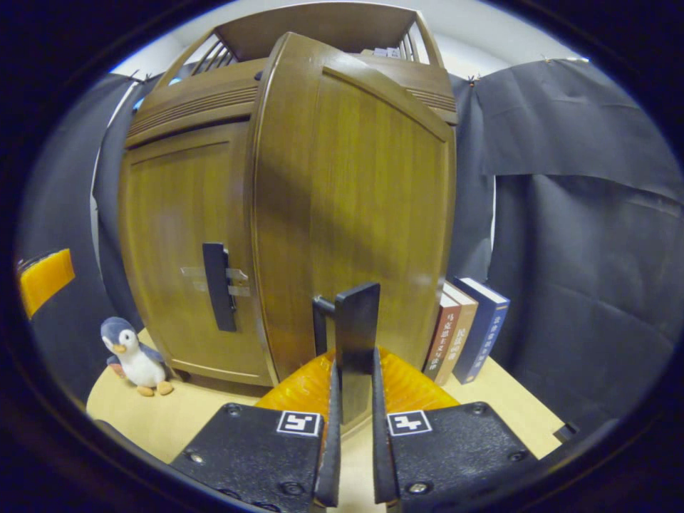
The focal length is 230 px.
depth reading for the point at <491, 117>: 30.0 in.
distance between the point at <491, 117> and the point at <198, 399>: 65.9 in.
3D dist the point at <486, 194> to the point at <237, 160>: 46.0 in.
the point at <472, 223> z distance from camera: 40.4 in.
